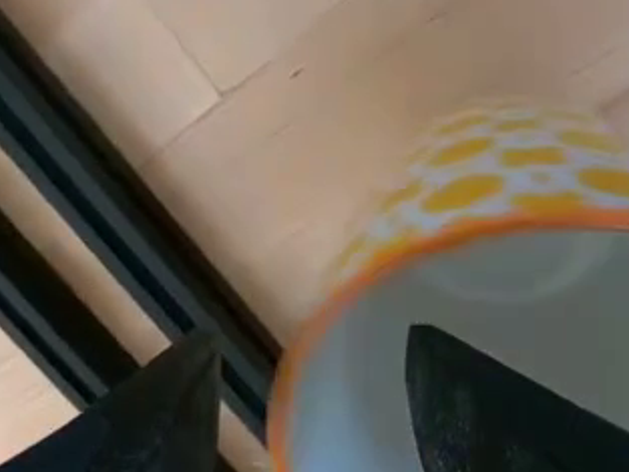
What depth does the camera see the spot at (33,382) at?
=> About 8.9 inches.
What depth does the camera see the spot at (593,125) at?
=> About 6.2 inches.
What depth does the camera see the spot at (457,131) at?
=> About 6.0 inches.
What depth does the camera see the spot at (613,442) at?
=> About 2.7 inches.
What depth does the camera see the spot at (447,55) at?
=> About 6.7 inches.
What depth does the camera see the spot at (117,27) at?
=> About 7.1 inches.
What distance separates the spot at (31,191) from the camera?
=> Its depth is about 8.1 inches.
